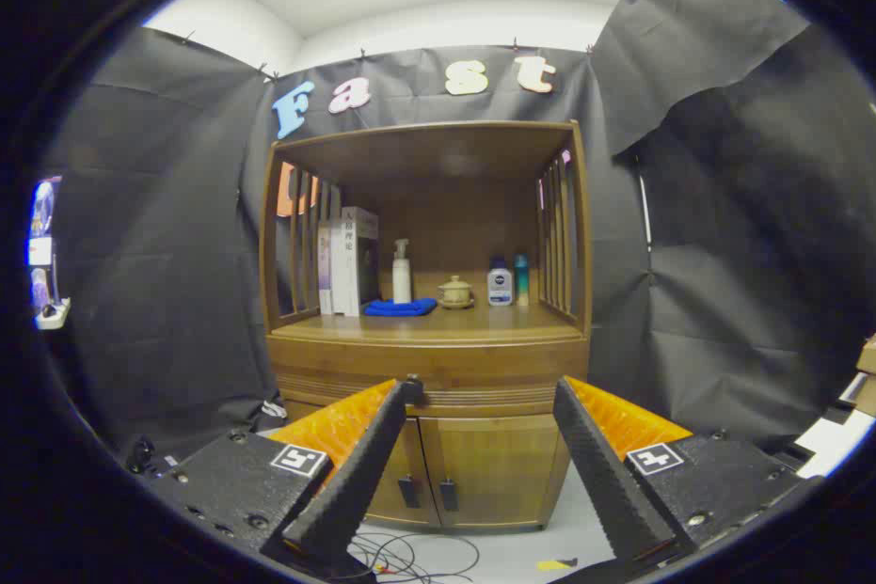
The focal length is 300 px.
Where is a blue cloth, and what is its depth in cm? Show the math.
Pixel: (380, 308)
Opposite edges: (366, 307), (435, 307)
Apparent size = 435 - 366 = 69 px
True size ≈ 15.5 cm
Depth = focal length × true size / apparent size = 300 × 15.5 / 69 = 67.4 cm
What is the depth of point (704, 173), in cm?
68.9
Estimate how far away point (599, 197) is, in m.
1.028
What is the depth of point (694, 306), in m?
0.741
